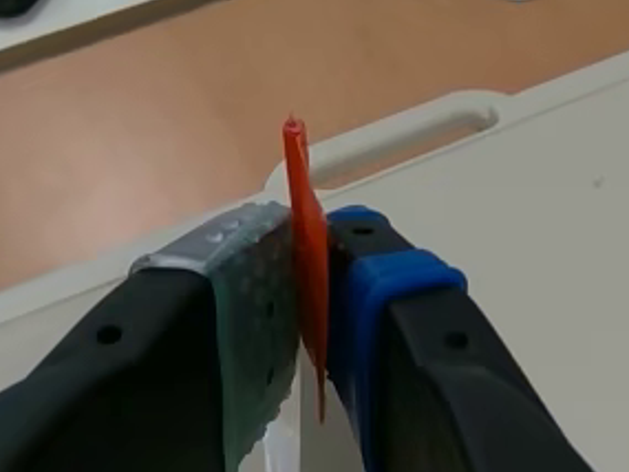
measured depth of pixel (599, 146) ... 416 millimetres
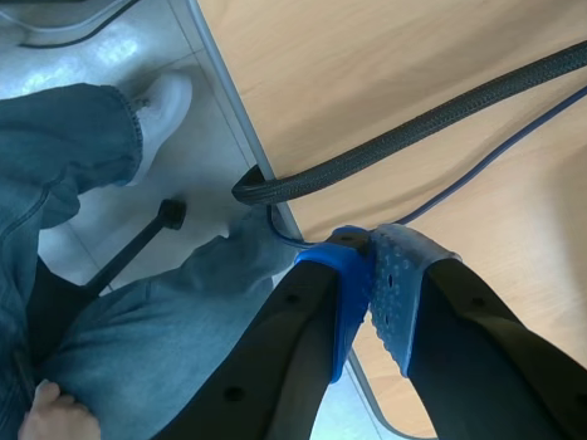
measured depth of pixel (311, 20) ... 318 millimetres
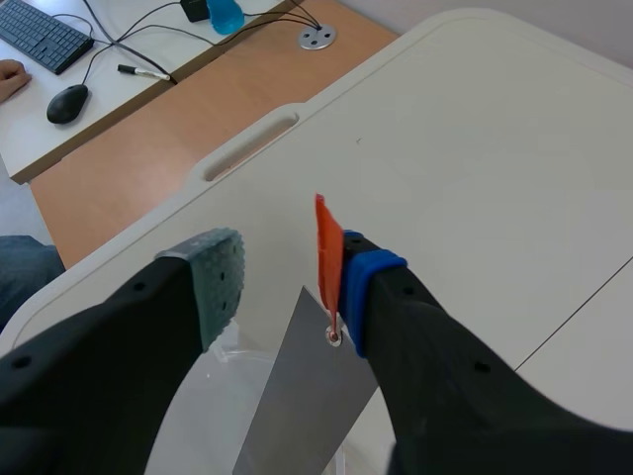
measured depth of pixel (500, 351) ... 236 millimetres
